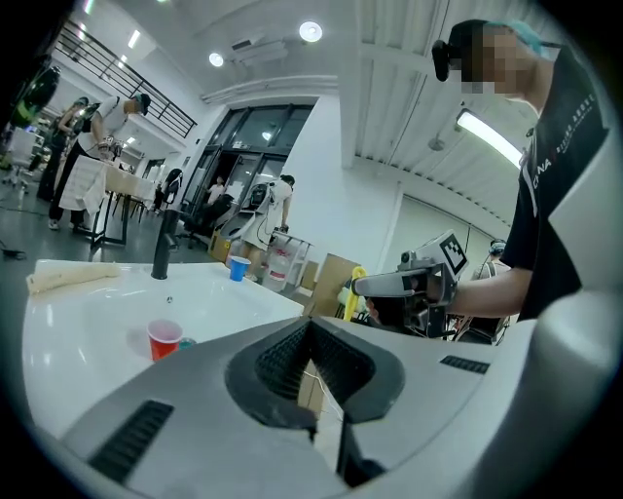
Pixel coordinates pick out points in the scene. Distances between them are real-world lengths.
d(the spot at column 257, row 270, the spot at column 229, row 119) - 5.6 m
camera depth of the spot at column 405, row 175 - 2.3 m
the spot at column 229, row 119 z distance from camera - 3.9 m
distance camera to the spot at column 257, row 270 - 2.1 m
sensor-to-spot at column 415, row 293 distance - 0.2 m
the spot at column 371, row 127 z-depth - 1.7 m
measured depth of the spot at column 404, row 166 - 2.2 m
